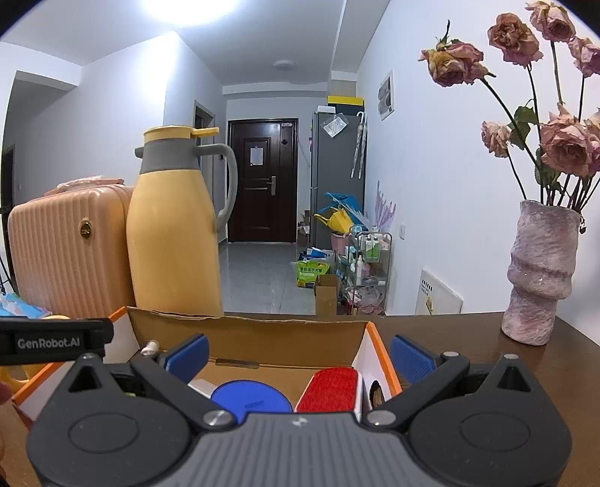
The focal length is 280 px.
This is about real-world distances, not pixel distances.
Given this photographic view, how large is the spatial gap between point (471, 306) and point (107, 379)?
1.095 meters

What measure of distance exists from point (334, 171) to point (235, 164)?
8.439ft

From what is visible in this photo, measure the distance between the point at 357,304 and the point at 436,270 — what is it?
0.880 meters

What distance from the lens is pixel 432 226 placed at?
1.265 m

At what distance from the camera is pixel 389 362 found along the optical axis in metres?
0.238

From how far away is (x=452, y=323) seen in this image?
45.2cm

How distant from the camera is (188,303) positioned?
36.0cm

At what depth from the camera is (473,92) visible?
0.750 meters

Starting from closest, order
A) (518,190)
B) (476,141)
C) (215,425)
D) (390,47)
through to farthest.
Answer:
(215,425)
(518,190)
(476,141)
(390,47)

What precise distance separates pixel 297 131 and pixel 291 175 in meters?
0.743

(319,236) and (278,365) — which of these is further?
(319,236)

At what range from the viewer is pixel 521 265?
0.354 metres

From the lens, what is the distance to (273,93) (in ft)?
12.579

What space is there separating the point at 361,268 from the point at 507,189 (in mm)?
1307

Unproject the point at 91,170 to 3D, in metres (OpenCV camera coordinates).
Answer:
(-2.264, -1.080, 2.234)

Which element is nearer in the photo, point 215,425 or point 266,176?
point 215,425

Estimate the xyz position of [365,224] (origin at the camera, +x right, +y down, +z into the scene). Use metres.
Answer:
(0.513, -0.364, 2.169)

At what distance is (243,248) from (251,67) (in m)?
2.771

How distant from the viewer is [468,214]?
3.046 feet

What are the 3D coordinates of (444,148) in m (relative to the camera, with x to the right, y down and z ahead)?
(0.656, -0.557, 1.067)

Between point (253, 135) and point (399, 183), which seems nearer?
point (399, 183)

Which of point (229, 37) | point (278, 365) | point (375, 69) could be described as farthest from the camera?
point (229, 37)

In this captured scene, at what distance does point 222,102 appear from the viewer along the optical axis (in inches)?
150.80
